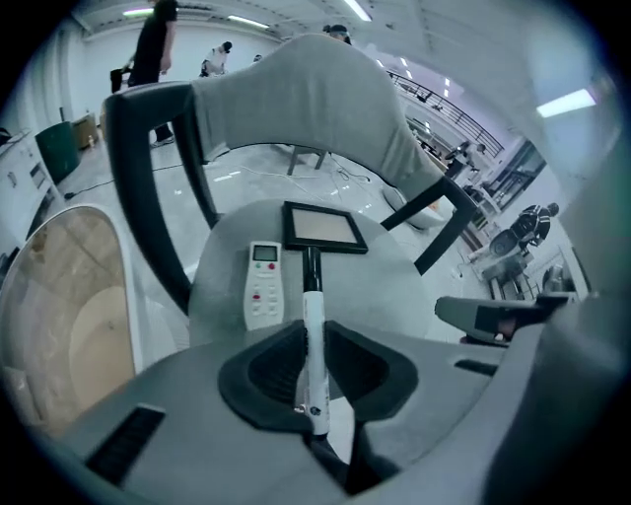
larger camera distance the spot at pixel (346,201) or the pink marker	no pink marker in view
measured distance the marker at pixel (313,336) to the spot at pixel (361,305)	13 cm
